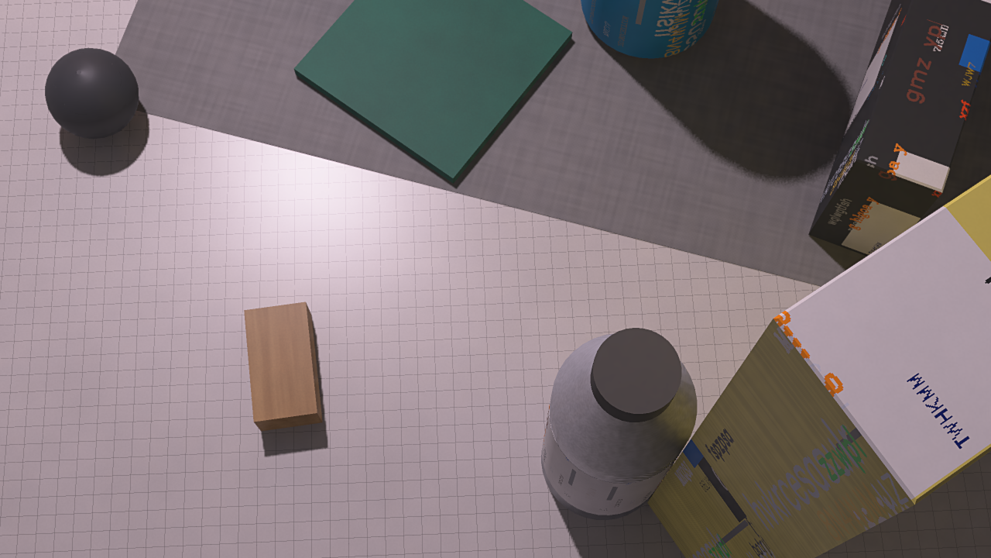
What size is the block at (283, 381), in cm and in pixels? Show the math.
Actual size: about 5.5 cm
Edge pixels: (276, 306), (288, 427)
Size in the image = sqrt((288 - 276)^2 + (427 - 306)^2) = 122 px
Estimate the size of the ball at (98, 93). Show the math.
Actual size: about 4.2 cm
Edge pixels: (45, 93), (138, 93)
Size in the image = 138 - 45 = 93 px
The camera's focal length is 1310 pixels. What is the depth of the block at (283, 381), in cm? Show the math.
Distance from the camera = focal length * actual size / size in the image = 1310 * 5.5 / 122 = 59.1 cm
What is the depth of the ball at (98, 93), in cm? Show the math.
Distance from the camera = focal length * actual size / size in the image = 1310 * 4.2 / 93 = 59.2 cm
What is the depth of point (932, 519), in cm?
57.9
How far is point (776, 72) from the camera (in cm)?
65.0
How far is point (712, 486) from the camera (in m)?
0.461
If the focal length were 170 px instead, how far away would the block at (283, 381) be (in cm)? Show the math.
Distance from the camera = focal length * actual size / size in the image = 170 * 5.5 / 122 = 7.7 cm
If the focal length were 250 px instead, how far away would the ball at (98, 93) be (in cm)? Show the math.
Distance from the camera = focal length * actual size / size in the image = 250 * 4.2 / 93 = 11.3 cm
